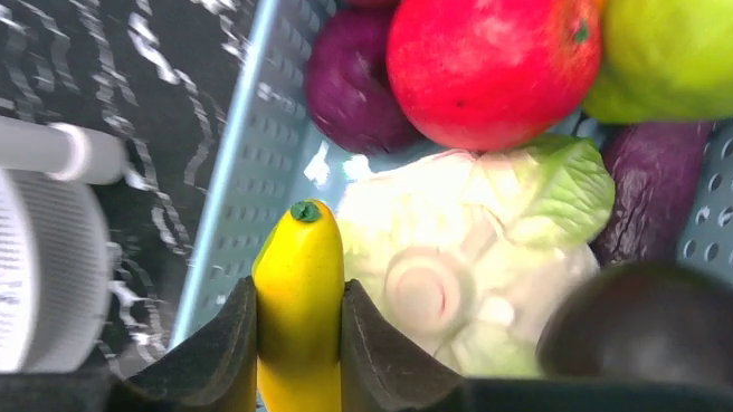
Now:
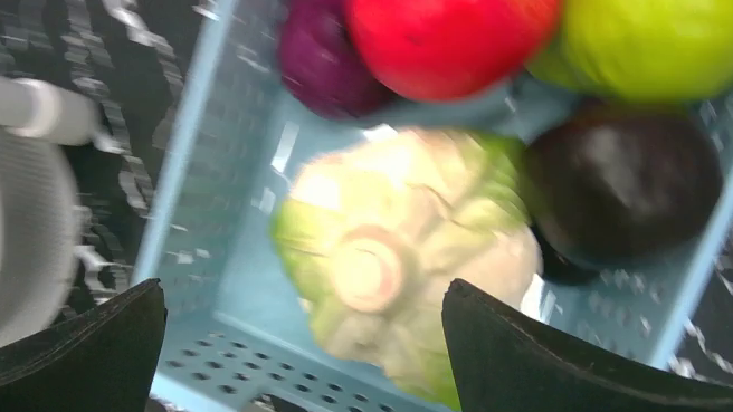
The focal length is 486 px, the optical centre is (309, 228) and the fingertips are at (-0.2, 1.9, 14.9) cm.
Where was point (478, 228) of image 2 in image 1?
[535, 246]
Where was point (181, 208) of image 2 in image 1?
[219, 248]
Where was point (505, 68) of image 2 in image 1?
[550, 122]
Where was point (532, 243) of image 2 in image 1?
[590, 261]
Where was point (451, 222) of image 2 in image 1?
[507, 241]
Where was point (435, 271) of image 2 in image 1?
[492, 291]
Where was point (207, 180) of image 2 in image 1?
[242, 221]
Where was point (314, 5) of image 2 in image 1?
[342, 46]
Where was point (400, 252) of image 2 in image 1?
[455, 273]
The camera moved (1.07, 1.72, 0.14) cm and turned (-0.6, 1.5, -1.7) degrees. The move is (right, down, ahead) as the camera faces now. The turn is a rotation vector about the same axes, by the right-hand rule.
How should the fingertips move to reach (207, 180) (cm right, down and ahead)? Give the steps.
In image 1: (242, 221)
Lens distortion: small
With the camera's turn undone = (242, 221) rotated by (0.6, -1.5, 1.7) degrees = (229, 214)
Disparity in y = 214 - 180 = 34 px
Pixels from centre = 214 - 228 = -14 px
Depth = (focal length * move down - pixels from centre * move ahead) / disparity = (486 * 1.72 - (-14) * 0.14) / 34 = (835.92 - (-1.96)) / 34 = 837.88 / 34 = 24.6 cm
Right of the camera = (x - centre x) * depth / focal length = (207 - 309) * 24.6 / 486 = -5.2 cm
Down from the camera = (y - centre y) * depth / focal length = (180 - 228) * 24.6 / 486 = -2.4 cm
Offset = (right, down, depth) - fingertips = (-5.2, -2.4, 24.6) - (-0.2, 1.9, 14.9) = (-5.0, -4.3, 9.7) cm
Between the fingers? no
